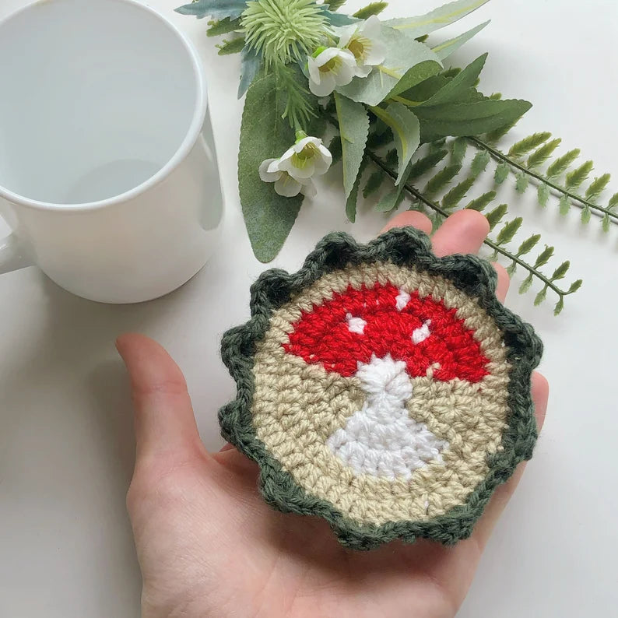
Guess how far the crochet coaster is from the lens.
Answer: Approx. 0.35 metres
At what distance from the camera does pixel (251, 244) appear?
Answer: Approx. 0.41 metres
How far away from the viewer does pixel (500, 458) sit?
Answer: Approx. 0.34 metres
Depth to pixel (426, 416), please.
Answer: Approx. 0.34 metres
